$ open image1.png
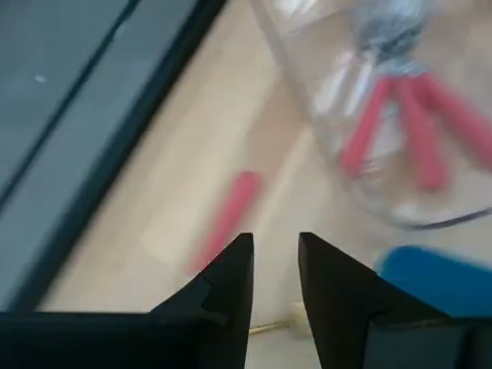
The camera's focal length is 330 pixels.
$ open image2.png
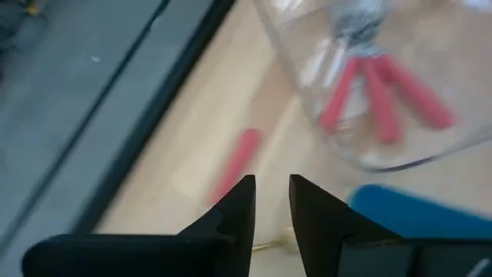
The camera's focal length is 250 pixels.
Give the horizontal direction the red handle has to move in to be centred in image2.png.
left
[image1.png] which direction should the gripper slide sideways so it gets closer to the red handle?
right
